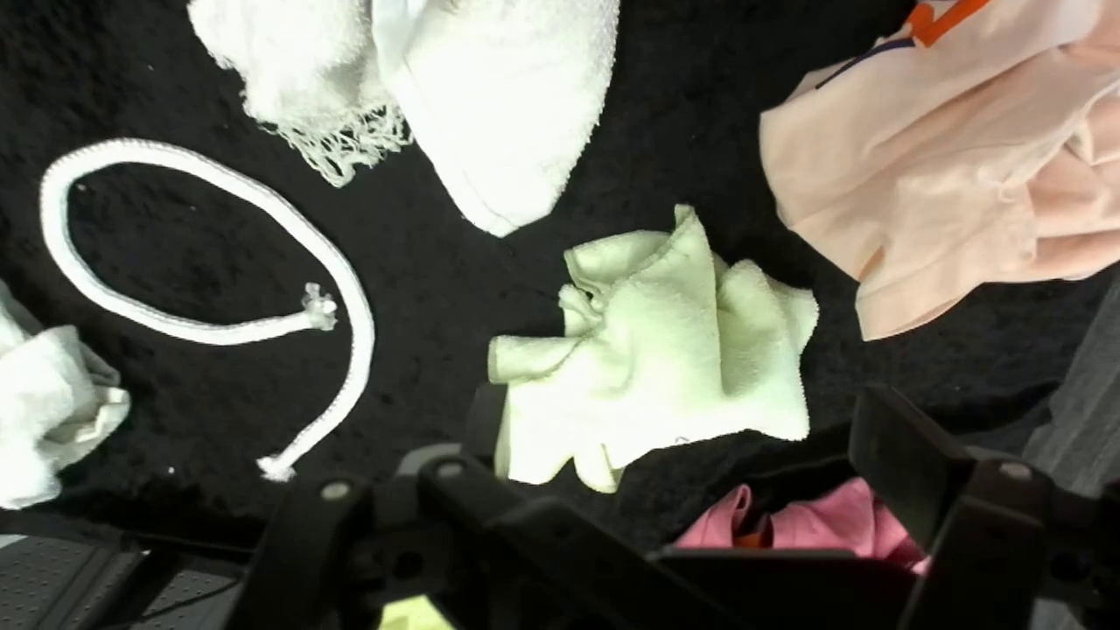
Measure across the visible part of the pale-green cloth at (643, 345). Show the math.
Actual size: about 12.7 cm
Edges: (612, 236), (673, 446)
Apparent size = sqrt((673 - 612)^2 + (446 - 236)^2) = 219 px
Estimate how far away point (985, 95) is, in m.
0.269
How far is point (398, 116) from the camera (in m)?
0.370
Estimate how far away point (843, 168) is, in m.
0.305
